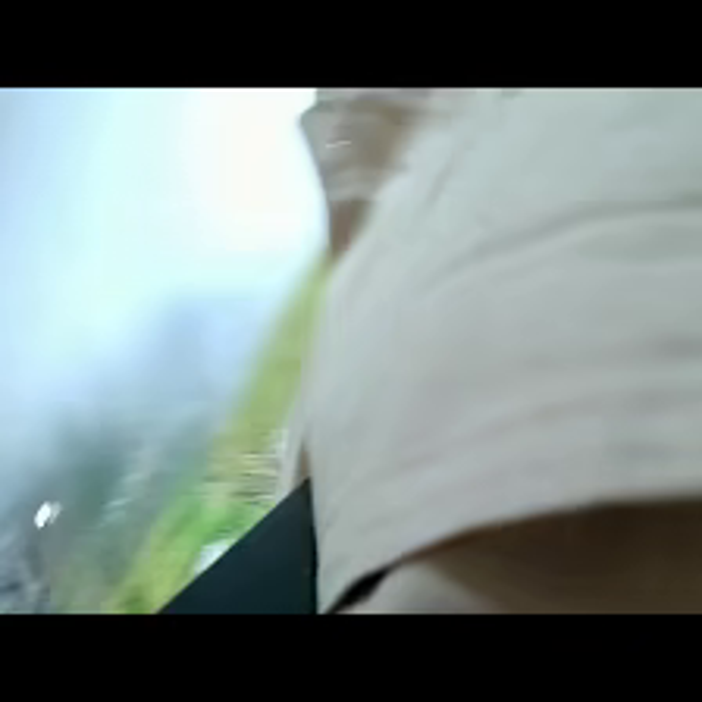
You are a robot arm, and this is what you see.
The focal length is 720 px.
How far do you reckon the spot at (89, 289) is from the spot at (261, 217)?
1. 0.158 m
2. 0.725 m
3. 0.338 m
1

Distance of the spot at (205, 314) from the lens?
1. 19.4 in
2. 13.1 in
1

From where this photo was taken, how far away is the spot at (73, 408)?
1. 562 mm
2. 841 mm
1

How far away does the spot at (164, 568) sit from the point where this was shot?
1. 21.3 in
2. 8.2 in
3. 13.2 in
1

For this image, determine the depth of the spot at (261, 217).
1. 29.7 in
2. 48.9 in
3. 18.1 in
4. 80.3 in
3

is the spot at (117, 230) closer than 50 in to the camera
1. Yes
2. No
1

